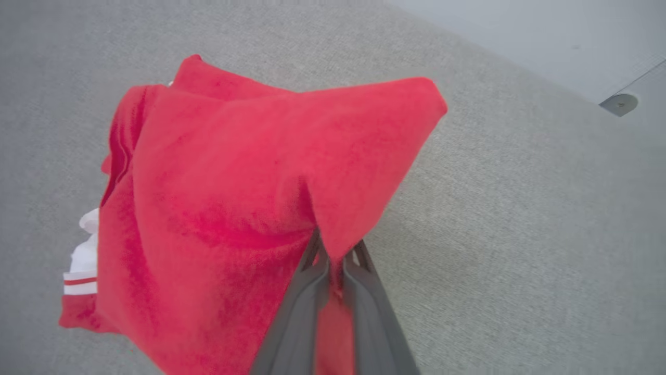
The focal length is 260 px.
[INFO] camera distance difference point (503,299) vs point (155,228): 1.7 inches
[INFO] lens-to-point (328,76) distance: 9.0 inches
[INFO] range to point (458,238): 7.6 inches
[INFO] measured depth of point (472,346): 6.9 inches
[INFO] estimated depth of point (465,150): 8.5 inches
[INFO] viewer distance to point (516,173): 8.5 inches
